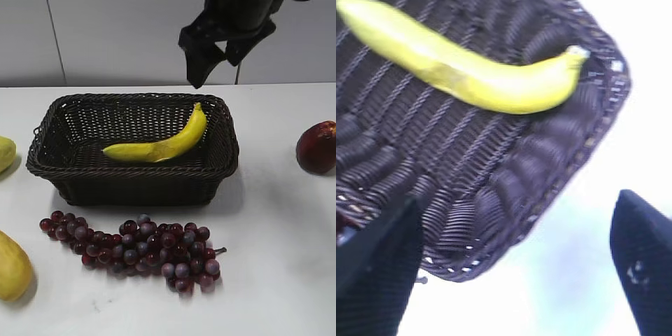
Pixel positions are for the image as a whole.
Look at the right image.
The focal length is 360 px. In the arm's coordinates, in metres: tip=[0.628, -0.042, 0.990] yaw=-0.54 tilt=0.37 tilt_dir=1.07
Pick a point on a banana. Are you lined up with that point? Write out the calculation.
Banana: pixel (471, 67)
Going straight down, the gripper lands at: (519, 174)
Gap right in the image ~ -0.034 m
Gap up in the image ~ 0.075 m
Image right, in the arm's axes = (cos(yaw), sin(yaw)) = (cos(-0.54), sin(-0.54)) = (0.858, -0.514)
Image up, in the arm's axes = (-sin(yaw), cos(yaw)) = (0.514, 0.858)
Move = gap right * image right + gap up * image up = -0.034 * (0.858, -0.514) + 0.075 * (0.514, 0.858) = (0.009, 0.082) m
Target = tip + move = (0.628, -0.042) + (0.009, 0.082) = (0.637, 0.040) m
Distance to move = sqrt(0.009**2 + 0.082**2) = 0.082 m
Lined up (within 0.02 m)? 0.082 >= 0.02, so no
